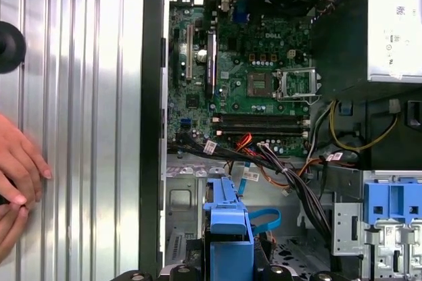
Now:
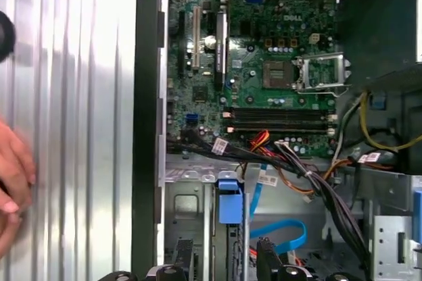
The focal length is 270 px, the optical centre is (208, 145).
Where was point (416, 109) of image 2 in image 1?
[376, 115]
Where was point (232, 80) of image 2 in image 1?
[220, 89]
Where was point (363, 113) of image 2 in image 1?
[332, 119]
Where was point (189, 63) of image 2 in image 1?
[182, 74]
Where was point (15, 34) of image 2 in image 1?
[25, 45]
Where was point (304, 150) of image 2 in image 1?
[283, 150]
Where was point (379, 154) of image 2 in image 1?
[341, 153]
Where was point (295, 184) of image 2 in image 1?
[274, 180]
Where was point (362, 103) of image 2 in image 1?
[331, 110]
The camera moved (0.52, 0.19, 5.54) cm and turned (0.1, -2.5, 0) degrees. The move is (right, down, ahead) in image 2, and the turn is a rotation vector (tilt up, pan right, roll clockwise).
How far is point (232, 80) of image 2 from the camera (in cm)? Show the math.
In image 1: (220, 89)
Lens distortion: small
Corrected for the turn = (220, 89) rotated by (-0.1, 2.5, 0) degrees = (232, 89)
Disparity in y = 89 − 80 = 9 px, too small to triangulate
Depth by eye ≈ 37.6 cm
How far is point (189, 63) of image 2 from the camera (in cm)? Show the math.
In image 1: (182, 74)
Lens distortion: small
Corrected for the turn = (182, 74) rotated by (-0.1, 2.5, 0) degrees = (194, 75)
Disparity in y = 75 − 63 = 12 px
Pixels from centre = 75 − 145 = -70 px
Depth = (focal length × move down − pixels from centre × move ahead) ÷ disparity = (270 × 0.19 − (-70) × 5.54) ÷ 12 = (51.3 − (-387.8)) ÷ 12 = 439.1 ÷ 12 = 36.6 cm
